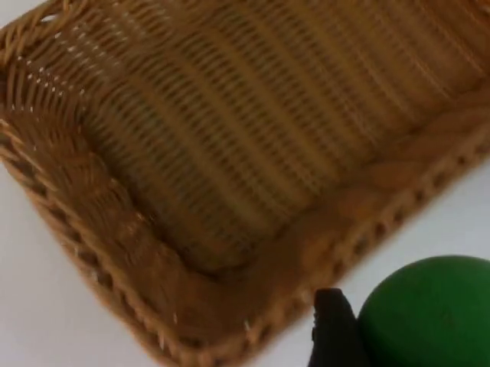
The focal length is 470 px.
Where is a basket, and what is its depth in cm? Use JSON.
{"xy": [215, 153], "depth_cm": 26.7}
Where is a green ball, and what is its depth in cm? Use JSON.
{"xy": [424, 317], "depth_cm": 8.5}
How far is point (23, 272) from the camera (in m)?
0.271
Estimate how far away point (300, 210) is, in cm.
26.2
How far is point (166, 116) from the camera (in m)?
0.271
